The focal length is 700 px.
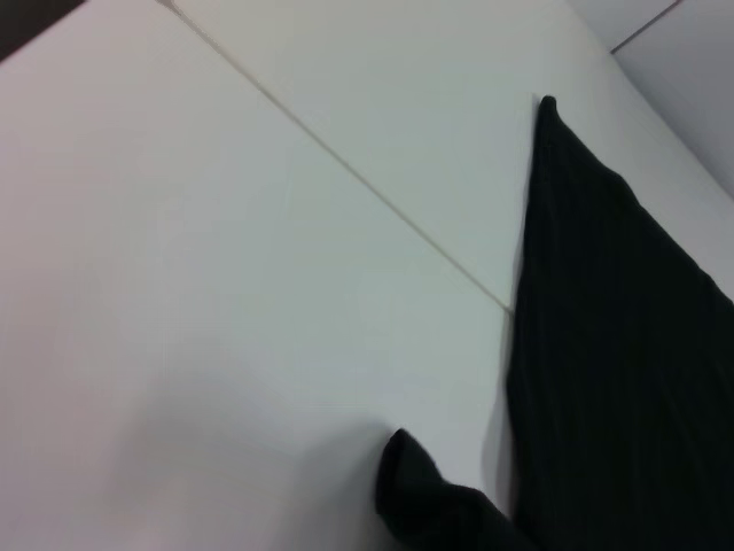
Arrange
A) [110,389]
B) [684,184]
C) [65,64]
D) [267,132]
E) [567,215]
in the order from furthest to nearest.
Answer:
[684,184] > [567,215] > [267,132] > [65,64] > [110,389]

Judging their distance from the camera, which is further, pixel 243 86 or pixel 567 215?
pixel 567 215

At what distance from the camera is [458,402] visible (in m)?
0.330

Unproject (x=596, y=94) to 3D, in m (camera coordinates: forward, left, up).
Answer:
(0.739, -0.249, 0.194)

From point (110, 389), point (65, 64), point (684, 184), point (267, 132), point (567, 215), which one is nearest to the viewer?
point (110, 389)

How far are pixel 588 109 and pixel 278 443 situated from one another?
1.838ft

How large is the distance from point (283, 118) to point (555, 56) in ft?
1.480

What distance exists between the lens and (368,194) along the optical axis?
36.5cm

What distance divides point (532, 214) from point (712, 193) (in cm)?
49.8

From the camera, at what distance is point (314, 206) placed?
32.9 cm

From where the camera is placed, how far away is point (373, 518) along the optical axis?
10.32 inches

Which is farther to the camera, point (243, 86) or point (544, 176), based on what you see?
point (544, 176)

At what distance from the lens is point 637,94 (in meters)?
0.850

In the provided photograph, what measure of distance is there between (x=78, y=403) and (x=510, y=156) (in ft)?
1.251

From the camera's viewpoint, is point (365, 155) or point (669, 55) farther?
point (669, 55)

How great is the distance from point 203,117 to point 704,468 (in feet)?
1.275

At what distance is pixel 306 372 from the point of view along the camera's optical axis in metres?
0.274

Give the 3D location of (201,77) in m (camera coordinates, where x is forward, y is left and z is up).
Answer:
(0.319, 0.071, 0.092)

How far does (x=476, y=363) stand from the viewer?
355 mm

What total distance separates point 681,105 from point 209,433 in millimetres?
803

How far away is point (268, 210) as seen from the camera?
30.5cm

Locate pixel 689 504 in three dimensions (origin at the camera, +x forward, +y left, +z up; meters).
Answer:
(0.428, -0.200, -0.136)

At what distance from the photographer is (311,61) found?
0.389 meters
